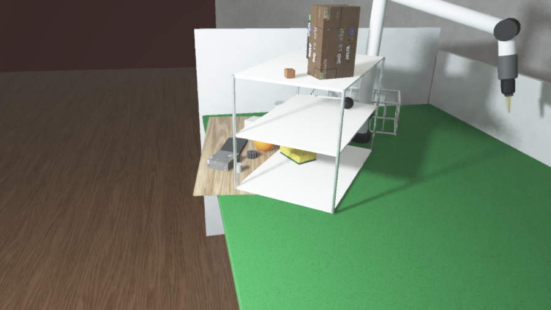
The camera is separated from the cube at x=289, y=73 by 1.00 meters.
The direct distance between the box at x=222, y=160 and the cube at x=289, y=73 works out to 0.40 meters.
Relative to the camera, the point at x=15, y=283 sits at a depth of 1.73 meters.
